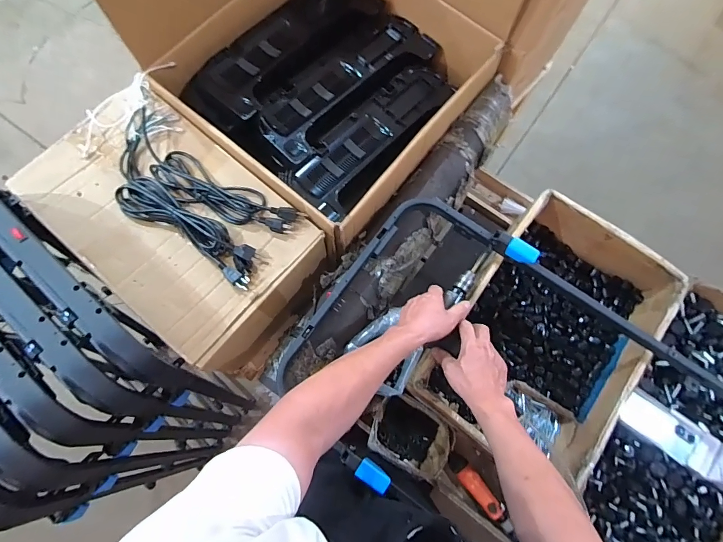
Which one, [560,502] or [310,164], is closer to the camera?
[560,502]

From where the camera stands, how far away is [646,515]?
0.735 meters

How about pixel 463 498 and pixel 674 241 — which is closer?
pixel 463 498

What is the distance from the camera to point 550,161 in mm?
1779

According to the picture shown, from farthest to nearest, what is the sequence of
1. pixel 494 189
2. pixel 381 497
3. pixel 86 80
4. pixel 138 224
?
pixel 86 80 > pixel 494 189 > pixel 138 224 > pixel 381 497

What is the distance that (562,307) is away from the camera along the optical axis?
34.47 inches

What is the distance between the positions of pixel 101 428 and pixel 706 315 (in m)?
1.229

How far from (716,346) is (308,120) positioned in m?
1.047

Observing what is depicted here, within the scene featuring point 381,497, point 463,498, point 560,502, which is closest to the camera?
point 560,502

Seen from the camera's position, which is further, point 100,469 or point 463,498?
point 463,498

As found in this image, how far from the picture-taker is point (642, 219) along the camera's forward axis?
166.6 centimetres

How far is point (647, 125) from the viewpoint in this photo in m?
1.774

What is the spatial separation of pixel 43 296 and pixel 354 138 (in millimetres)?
654

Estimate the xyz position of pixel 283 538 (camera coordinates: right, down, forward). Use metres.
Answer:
(-0.063, 0.216, 0.302)

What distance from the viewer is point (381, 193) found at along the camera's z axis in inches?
29.84

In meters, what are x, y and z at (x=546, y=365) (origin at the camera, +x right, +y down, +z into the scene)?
(0.416, 0.214, 0.841)

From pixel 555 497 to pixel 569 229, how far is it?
1.966ft

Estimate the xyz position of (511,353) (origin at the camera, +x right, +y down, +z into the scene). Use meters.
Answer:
(0.347, 0.191, 0.863)

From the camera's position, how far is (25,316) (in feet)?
1.754

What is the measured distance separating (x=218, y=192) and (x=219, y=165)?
75 mm

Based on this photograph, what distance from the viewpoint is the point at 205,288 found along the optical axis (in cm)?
69.8

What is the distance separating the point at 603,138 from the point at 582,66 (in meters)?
0.519

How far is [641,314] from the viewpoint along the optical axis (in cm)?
81.2
